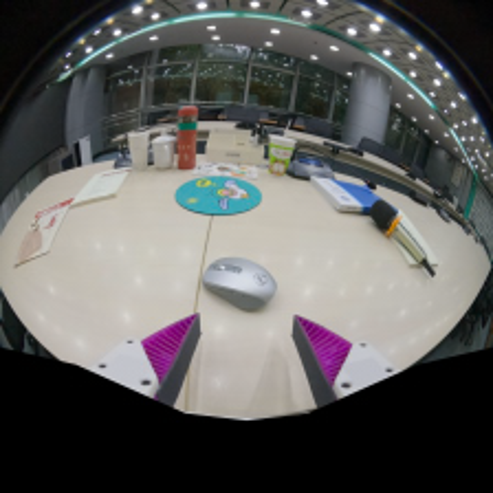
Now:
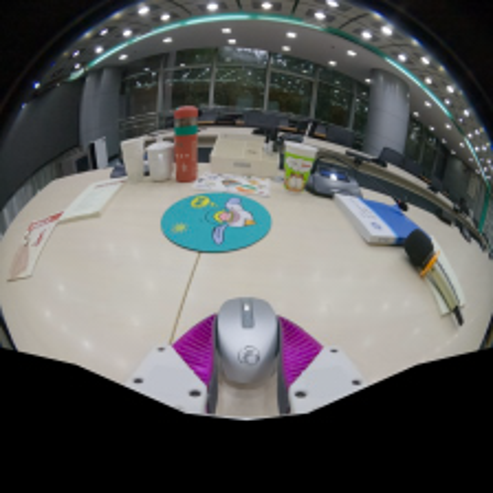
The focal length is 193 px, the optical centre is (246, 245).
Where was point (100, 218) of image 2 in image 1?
[115, 199]
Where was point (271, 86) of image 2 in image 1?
[252, 80]
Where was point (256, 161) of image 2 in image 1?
[244, 152]
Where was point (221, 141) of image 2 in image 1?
[214, 135]
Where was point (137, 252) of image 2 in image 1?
[161, 218]
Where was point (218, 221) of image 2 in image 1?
[221, 195]
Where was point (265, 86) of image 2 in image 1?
[245, 80]
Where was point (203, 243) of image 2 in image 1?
[213, 209]
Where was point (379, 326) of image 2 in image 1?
[350, 262]
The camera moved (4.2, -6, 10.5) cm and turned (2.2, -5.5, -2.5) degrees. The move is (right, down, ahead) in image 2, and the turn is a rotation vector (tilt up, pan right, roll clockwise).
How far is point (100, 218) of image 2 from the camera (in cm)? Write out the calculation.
In image 1: (115, 199)
Lens distortion: too large to triangulate
Estimated depth ≈ 35.1 cm
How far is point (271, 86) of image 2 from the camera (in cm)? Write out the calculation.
In image 1: (252, 80)
Lens distortion: too large to triangulate
Estimated depth ≈ 363.7 cm
